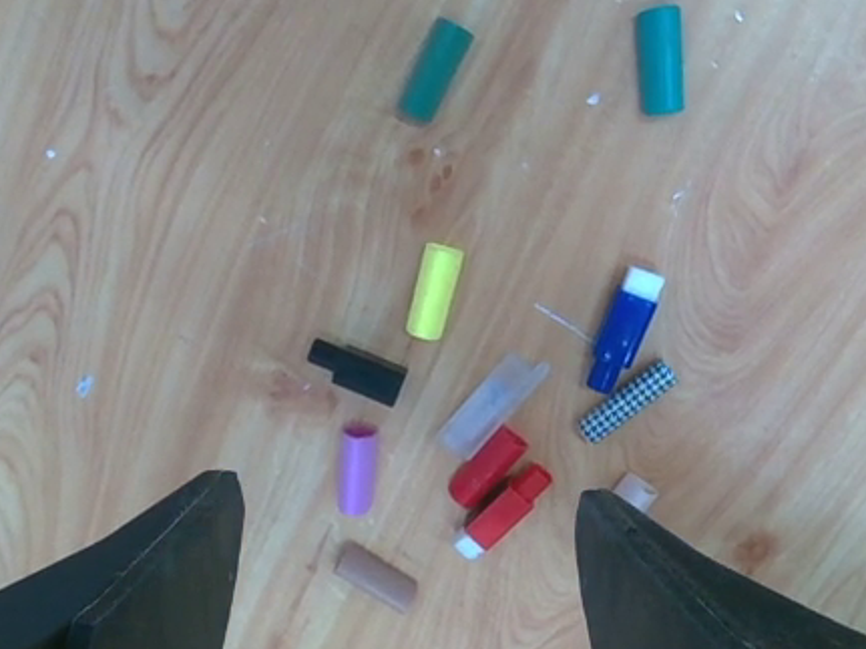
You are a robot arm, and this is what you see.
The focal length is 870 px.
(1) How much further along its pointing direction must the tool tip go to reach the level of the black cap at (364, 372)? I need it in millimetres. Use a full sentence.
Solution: The axial distance from the jaws to the black cap at (364, 372) is 110 millimetres.
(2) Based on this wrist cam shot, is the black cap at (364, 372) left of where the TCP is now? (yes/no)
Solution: yes
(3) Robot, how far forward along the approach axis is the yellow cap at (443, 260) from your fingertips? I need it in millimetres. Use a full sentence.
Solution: Along the tool axis, the yellow cap at (443, 260) sits beyond the tool tip by 130 millimetres.
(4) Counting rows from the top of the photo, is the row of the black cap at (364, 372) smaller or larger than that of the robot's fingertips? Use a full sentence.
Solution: The row number is smaller for the black cap at (364, 372).
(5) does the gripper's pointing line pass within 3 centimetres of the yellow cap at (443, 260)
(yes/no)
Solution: no
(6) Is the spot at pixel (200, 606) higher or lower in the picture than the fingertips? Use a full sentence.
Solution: In the picture, the spot at pixel (200, 606) appears lower than the fingertips.
